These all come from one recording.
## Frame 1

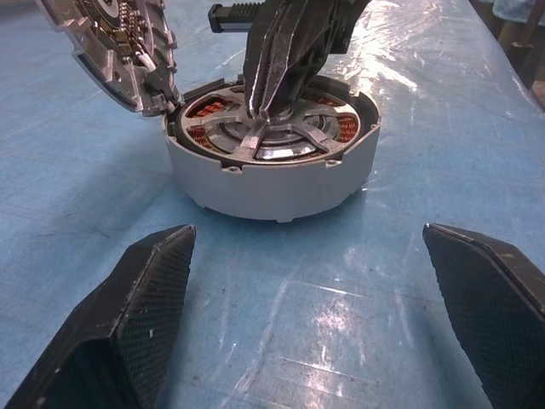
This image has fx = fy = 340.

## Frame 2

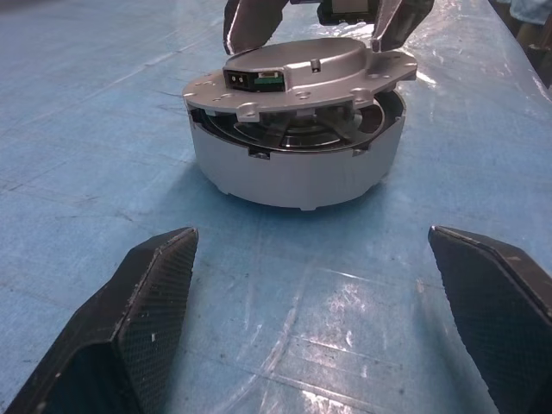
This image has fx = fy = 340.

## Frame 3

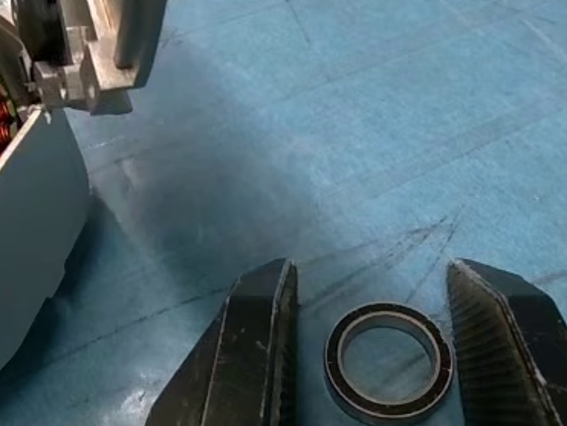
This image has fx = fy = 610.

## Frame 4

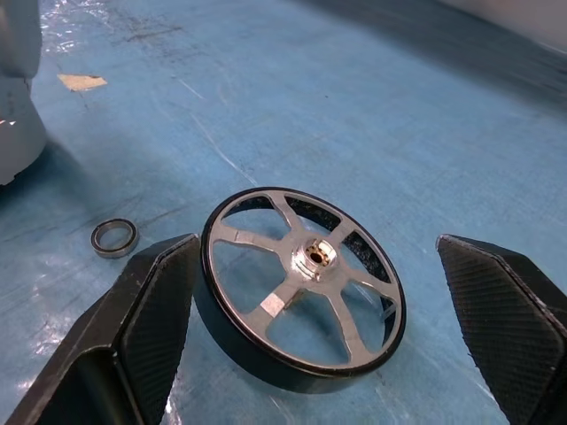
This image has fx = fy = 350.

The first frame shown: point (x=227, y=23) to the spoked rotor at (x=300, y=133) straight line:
0.080m.
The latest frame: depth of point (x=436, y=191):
0.216m.
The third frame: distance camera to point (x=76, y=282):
0.114m.
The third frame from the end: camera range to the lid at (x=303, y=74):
0.113m.
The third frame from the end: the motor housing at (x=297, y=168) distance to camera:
0.118m.
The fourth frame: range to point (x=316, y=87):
0.288m.
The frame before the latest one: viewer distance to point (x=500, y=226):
0.118m.
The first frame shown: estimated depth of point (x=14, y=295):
0.118m.
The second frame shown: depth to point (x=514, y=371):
0.066m.
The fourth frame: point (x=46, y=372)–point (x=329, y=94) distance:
0.272m.
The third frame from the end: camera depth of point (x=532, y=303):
0.062m.
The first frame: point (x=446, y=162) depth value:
0.176m.
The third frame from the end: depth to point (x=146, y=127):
0.200m.
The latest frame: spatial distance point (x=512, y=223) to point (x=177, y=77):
0.254m.
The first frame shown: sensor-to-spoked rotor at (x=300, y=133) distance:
0.133m.
